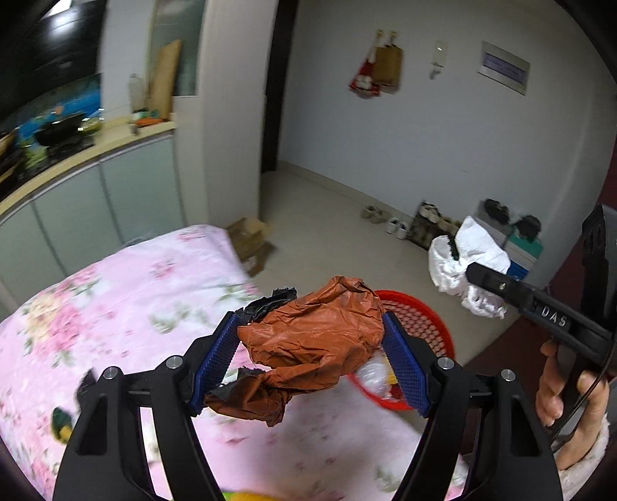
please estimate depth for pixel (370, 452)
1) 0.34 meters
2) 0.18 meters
2) 0.18 meters
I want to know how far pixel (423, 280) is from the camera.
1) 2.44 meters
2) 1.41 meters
2) 1.41 meters
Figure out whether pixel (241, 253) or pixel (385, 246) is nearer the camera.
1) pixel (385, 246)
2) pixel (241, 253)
2) pixel (241, 253)
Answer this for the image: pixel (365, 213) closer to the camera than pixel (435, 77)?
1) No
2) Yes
1) No
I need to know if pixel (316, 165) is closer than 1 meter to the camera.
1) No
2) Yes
1) No
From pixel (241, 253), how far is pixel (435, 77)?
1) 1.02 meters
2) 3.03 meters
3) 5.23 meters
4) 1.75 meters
4) 1.75 meters
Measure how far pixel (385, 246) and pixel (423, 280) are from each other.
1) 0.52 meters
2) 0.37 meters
2) 0.37 meters
